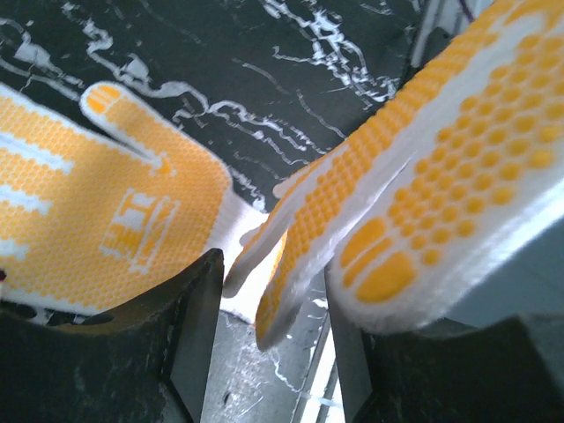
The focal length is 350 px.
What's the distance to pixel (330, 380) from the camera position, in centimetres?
About 24.2 centimetres.
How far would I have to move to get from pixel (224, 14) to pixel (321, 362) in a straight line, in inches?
11.2 inches or so.
